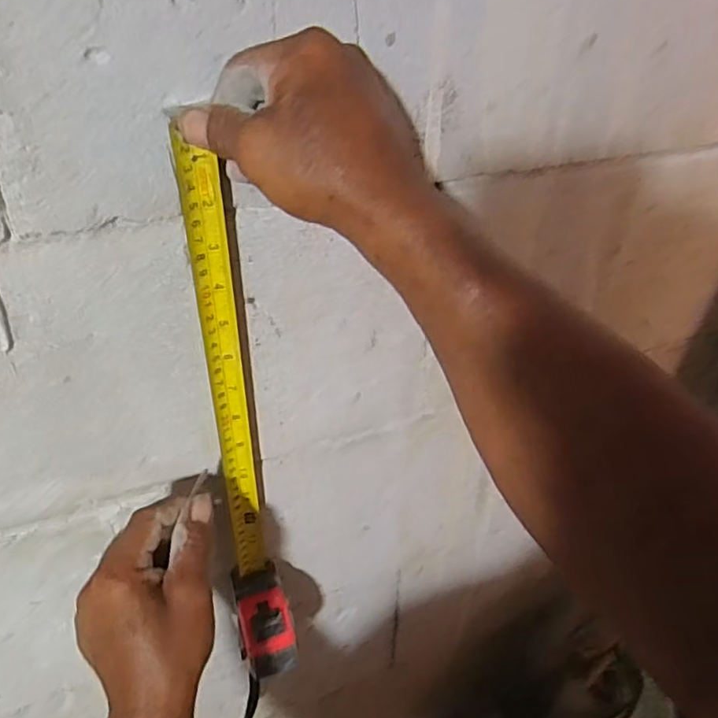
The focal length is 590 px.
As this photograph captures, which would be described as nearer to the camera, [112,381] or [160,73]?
[160,73]

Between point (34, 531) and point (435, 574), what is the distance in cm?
42.5

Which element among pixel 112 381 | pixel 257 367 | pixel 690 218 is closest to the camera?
pixel 112 381

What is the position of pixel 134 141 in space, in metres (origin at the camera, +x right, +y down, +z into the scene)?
(-0.115, -0.111, 0.302)

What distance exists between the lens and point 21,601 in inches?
16.79

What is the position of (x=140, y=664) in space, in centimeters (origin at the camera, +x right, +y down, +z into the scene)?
(-12.1, 16.8, 31.9)

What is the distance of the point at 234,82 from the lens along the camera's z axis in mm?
281

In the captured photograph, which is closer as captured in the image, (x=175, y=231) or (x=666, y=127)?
(x=175, y=231)

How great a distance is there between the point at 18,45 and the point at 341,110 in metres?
0.148

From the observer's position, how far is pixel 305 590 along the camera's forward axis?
56.9 cm

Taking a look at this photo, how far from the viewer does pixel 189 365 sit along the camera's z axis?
1.256 ft

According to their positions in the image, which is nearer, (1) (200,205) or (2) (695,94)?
(1) (200,205)

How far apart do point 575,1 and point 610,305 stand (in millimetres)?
251

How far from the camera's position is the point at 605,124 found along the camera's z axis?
0.426m

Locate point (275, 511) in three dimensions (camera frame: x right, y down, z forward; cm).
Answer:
(-7.0, 12.8, 49.1)

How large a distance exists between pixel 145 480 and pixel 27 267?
17.4 cm

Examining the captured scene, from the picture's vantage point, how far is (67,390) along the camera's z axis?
0.355 metres

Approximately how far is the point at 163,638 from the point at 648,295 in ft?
1.587

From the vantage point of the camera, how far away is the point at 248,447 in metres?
0.426

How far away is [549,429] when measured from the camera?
222 millimetres

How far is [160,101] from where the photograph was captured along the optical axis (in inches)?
11.70

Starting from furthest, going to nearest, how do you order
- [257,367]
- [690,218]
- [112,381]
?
[690,218] → [257,367] → [112,381]

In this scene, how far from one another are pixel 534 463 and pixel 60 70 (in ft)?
0.894
